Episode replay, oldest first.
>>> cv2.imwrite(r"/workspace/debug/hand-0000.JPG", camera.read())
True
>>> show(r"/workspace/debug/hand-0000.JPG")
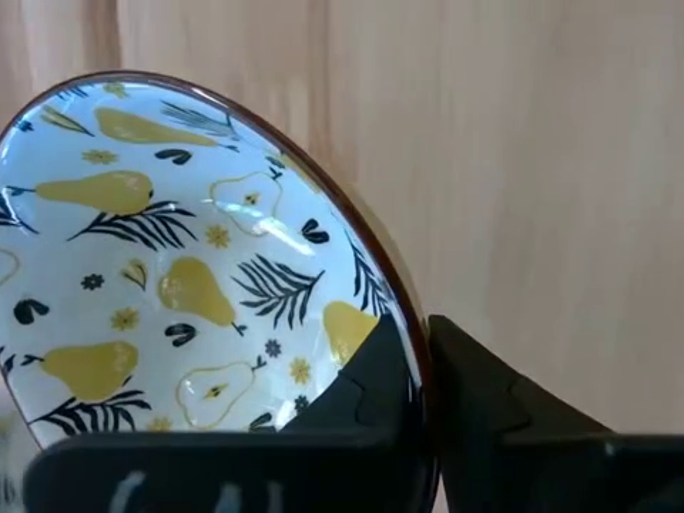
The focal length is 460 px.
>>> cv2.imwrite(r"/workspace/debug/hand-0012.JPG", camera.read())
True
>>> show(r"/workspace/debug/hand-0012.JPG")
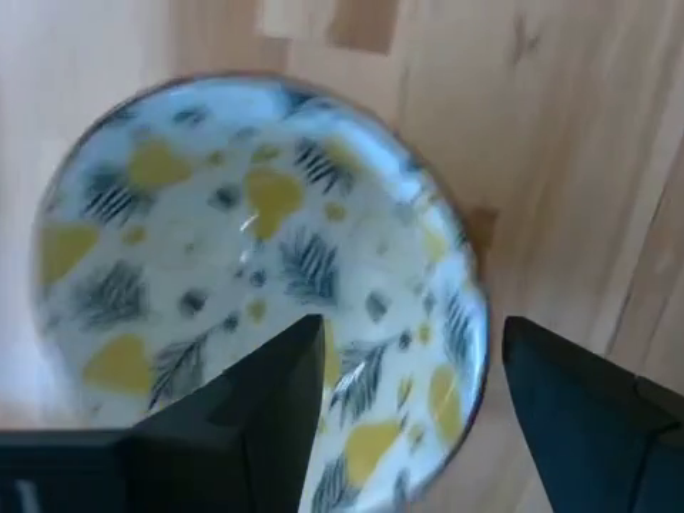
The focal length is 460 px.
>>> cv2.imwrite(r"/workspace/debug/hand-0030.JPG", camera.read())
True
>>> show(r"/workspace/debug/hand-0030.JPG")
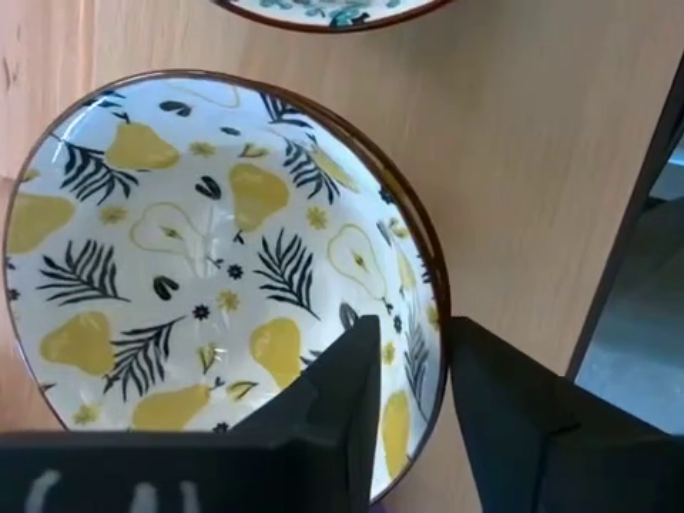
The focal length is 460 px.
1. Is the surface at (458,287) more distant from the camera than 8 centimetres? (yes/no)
Yes
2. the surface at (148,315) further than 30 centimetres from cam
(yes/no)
No
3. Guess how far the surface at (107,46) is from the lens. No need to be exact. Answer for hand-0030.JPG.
Approximately 21 centimetres
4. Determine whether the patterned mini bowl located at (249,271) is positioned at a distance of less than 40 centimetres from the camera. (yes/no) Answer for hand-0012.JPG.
Yes
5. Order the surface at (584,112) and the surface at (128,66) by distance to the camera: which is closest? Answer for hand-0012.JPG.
The surface at (584,112)
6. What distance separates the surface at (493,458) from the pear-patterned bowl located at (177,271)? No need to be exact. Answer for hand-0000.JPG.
Approximately 11 centimetres
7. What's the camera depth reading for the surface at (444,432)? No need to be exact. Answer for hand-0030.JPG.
Approximately 19 centimetres
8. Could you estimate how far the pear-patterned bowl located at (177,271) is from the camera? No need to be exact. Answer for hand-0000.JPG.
Approximately 14 centimetres
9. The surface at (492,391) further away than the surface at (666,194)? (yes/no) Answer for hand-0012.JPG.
Yes
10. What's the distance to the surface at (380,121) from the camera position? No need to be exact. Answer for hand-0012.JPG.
Approximately 15 centimetres
